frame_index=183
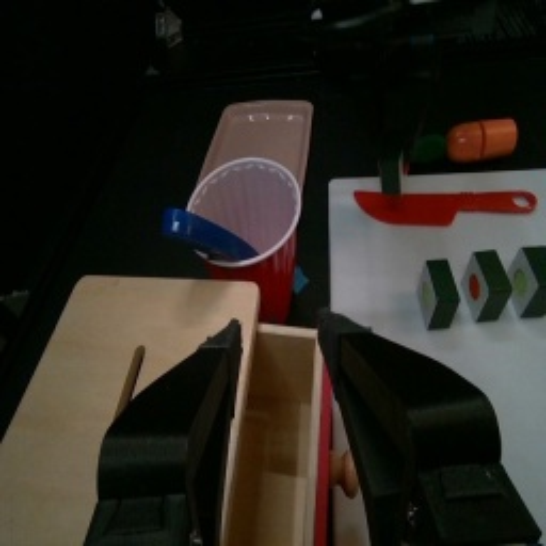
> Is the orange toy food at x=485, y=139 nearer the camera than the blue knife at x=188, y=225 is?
nope
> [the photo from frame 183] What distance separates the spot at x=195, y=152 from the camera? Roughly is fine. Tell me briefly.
The spot at x=195, y=152 sits about 49 centimeters away.
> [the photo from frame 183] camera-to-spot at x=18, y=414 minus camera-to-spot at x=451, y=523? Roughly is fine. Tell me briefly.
The spot at x=18, y=414 is farther by 13 centimeters.
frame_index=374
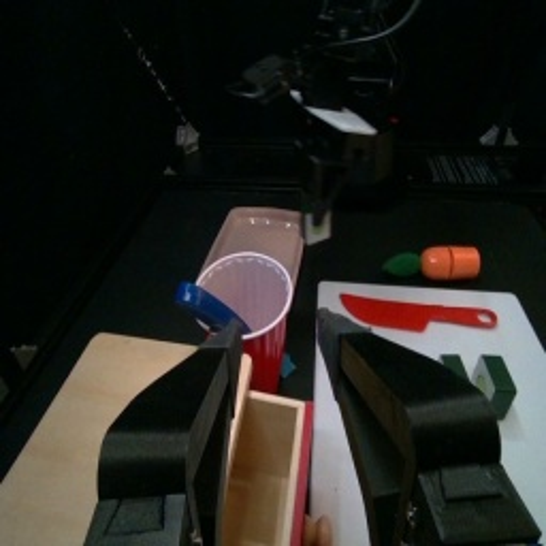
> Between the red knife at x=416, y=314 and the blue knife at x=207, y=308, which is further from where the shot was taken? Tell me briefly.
The red knife lies farther out.
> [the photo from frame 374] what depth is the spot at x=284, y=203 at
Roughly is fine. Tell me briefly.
It's about 63 centimeters away.
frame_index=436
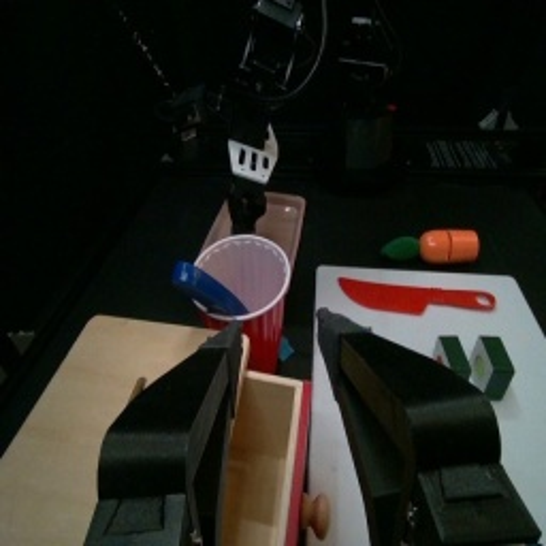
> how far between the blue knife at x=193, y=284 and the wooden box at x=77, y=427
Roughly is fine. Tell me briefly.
The distance is about 10 centimeters.
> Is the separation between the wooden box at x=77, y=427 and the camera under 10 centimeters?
nope
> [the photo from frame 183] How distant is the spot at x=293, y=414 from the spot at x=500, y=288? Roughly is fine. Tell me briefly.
Approximately 19 centimeters.
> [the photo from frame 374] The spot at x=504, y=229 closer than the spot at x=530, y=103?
yep
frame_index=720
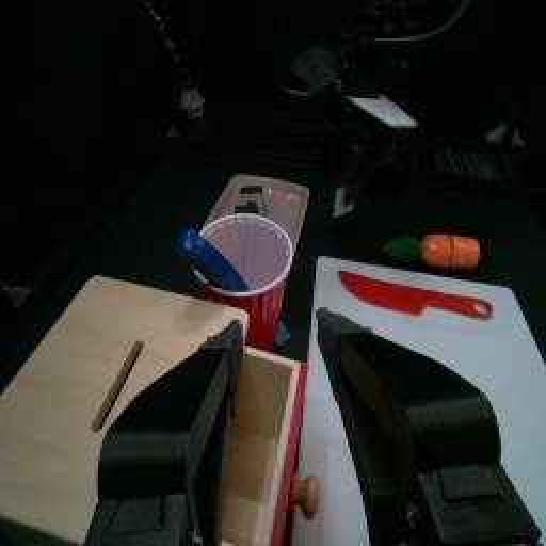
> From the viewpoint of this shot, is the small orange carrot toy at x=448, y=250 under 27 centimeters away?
nope
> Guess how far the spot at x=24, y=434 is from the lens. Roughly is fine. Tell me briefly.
It's roughly 19 centimeters from the lens.
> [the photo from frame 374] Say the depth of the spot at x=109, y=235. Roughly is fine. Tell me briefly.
It's about 54 centimeters away.
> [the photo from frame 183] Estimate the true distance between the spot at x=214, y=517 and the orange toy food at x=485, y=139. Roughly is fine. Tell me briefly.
Somewhere around 42 centimeters.
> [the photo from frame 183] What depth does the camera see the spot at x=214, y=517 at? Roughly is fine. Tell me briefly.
10 centimeters from the camera.
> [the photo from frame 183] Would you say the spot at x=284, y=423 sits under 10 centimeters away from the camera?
nope
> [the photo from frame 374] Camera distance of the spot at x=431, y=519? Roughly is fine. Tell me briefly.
Depth: 7 centimeters.
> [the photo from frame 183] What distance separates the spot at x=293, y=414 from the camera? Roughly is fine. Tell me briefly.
27 centimeters or so.
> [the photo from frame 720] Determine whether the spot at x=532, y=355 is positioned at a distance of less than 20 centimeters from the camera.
nope
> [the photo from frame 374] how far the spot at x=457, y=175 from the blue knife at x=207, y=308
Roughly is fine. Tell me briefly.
62 centimeters or so.
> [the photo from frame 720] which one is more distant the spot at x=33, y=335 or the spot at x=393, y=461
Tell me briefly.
I'd go with the spot at x=33, y=335.
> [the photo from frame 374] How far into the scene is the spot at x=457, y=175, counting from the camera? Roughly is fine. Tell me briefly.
About 66 centimeters from the camera.
